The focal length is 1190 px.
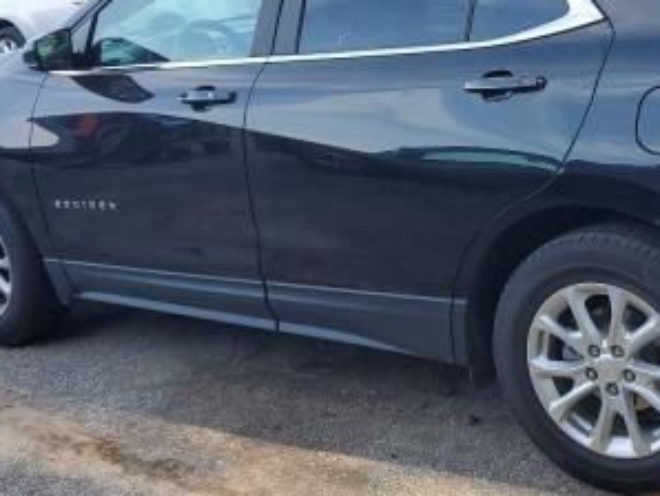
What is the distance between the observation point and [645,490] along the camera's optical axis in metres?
3.32

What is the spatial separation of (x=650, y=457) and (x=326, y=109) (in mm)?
1428

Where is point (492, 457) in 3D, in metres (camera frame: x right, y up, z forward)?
(0.51, -0.65, 3.71)

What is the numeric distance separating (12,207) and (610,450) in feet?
8.87

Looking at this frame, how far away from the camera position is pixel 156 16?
4393 millimetres

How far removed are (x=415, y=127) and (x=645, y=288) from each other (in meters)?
0.85

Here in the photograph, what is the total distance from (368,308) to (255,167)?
0.60 metres

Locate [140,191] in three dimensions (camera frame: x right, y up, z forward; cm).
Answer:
(-67, 20, 437)

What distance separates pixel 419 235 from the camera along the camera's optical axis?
3580 millimetres

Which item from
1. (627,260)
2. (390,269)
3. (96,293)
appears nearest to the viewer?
(627,260)

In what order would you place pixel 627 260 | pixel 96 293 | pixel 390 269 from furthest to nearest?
pixel 96 293
pixel 390 269
pixel 627 260

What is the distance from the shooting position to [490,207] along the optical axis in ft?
11.1

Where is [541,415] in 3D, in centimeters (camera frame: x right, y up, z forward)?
(61, -48, 344)

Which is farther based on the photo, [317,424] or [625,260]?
[317,424]

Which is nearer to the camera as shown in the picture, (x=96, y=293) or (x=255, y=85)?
(x=255, y=85)

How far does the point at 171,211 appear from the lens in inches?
169

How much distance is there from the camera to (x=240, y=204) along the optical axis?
4034mm

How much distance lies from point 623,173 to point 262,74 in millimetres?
1369

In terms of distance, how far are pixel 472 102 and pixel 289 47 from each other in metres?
0.79

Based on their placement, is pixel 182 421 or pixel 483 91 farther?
pixel 182 421

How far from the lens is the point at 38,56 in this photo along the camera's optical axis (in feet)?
15.5

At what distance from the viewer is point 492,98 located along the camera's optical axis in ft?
11.0

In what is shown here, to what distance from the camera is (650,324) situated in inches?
124
